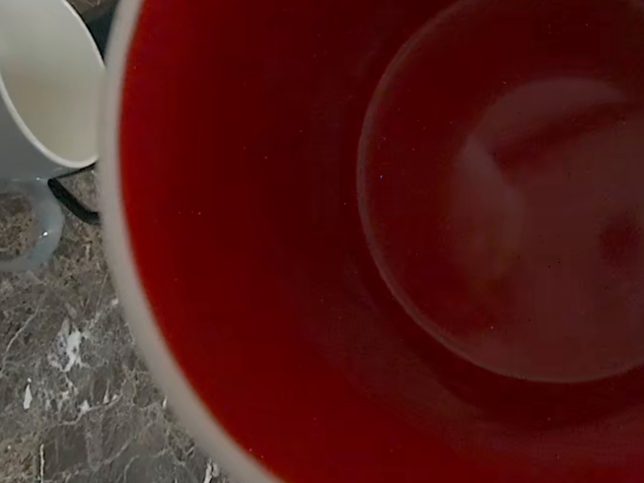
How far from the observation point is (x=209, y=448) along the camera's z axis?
6.4cm

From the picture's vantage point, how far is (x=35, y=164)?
0.273 meters

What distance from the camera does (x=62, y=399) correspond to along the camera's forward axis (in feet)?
1.339

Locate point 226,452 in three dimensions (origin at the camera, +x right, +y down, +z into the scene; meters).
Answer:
(-0.008, 0.017, 0.063)

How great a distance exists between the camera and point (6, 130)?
0.848ft

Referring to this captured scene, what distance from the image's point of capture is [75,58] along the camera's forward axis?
1.016 feet

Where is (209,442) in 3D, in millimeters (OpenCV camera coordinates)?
(-10, 16, 64)

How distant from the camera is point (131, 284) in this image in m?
0.068

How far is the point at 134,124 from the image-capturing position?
0.236 ft

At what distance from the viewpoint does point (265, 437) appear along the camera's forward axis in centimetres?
6.8

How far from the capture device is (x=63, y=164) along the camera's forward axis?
278 millimetres
